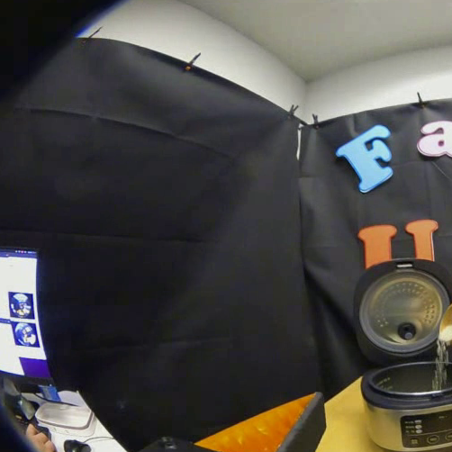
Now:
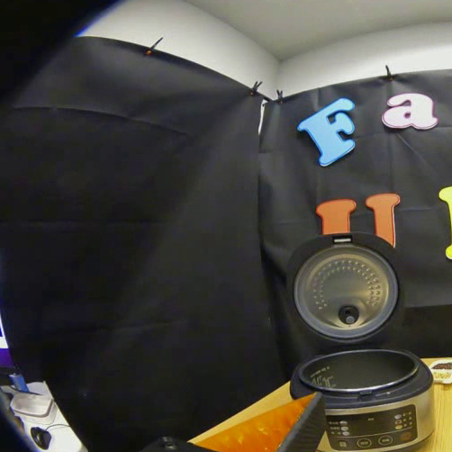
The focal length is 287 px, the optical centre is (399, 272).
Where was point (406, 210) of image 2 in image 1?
[444, 235]
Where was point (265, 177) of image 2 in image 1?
[306, 201]
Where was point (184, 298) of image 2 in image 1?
[231, 315]
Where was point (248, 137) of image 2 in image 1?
[287, 160]
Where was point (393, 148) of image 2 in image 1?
[429, 175]
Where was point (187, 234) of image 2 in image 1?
[234, 254]
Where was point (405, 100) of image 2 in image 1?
[438, 128]
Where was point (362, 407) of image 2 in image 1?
[434, 407]
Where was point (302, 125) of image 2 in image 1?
[340, 151]
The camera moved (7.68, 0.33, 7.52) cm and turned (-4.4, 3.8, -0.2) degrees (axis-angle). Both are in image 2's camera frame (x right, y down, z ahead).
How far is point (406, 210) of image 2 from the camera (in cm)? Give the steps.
Match in image 1: (444, 235)
Lens distortion: too large to triangulate
Depth by eye ≈ 100.0 cm
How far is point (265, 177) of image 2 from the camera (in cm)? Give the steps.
Match in image 1: (306, 201)
Lens distortion: too large to triangulate
Depth by eye ≈ 108.2 cm
